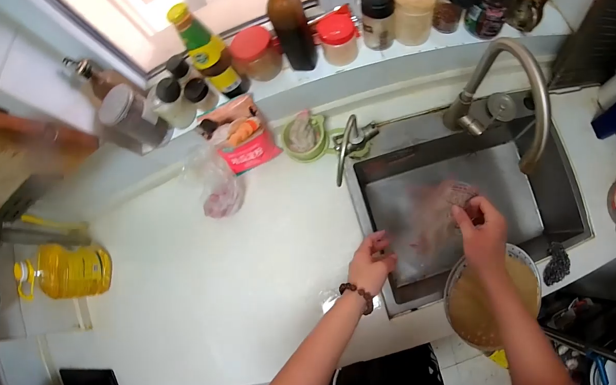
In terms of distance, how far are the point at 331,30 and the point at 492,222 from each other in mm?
435

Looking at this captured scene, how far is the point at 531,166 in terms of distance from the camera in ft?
1.210

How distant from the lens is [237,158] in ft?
2.355

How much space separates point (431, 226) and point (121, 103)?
2.082 ft

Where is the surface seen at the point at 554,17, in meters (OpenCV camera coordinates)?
(0.604, -0.485, 0.540)

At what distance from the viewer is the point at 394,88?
2.318 feet

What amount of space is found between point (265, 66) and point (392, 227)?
59.1cm

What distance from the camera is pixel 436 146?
29.46 inches

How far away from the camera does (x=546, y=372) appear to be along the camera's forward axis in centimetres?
26.6

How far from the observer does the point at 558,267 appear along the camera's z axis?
21.60 inches

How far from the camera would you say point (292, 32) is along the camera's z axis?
0.518 metres

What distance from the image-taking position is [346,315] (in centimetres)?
43.7

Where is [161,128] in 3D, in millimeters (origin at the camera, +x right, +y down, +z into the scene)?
(-325, -144, 633)

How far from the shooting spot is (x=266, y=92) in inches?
25.51

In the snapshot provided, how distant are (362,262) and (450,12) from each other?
533 millimetres

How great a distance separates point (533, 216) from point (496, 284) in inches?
23.66

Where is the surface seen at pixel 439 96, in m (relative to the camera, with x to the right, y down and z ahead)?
(0.320, -0.247, 0.721)
